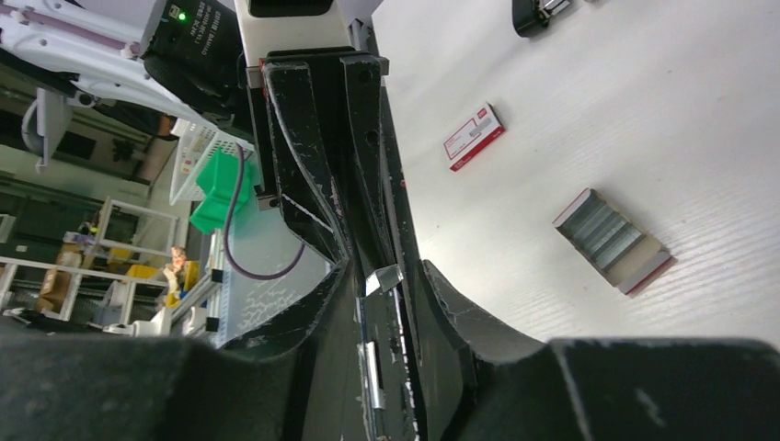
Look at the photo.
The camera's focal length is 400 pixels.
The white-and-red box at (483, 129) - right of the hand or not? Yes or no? yes
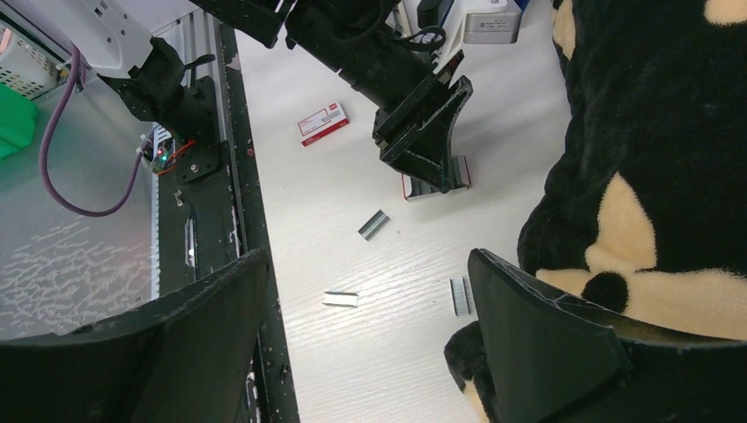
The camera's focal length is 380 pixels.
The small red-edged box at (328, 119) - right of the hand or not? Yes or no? no
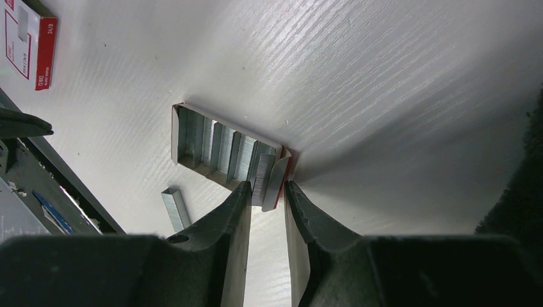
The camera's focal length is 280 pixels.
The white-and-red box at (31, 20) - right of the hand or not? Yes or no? no
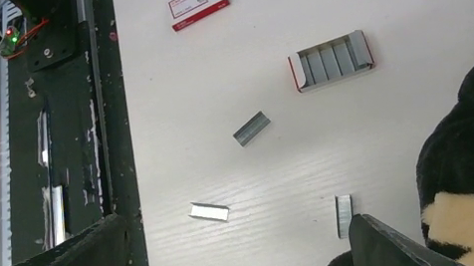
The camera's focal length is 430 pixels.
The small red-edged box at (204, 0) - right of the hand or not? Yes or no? no
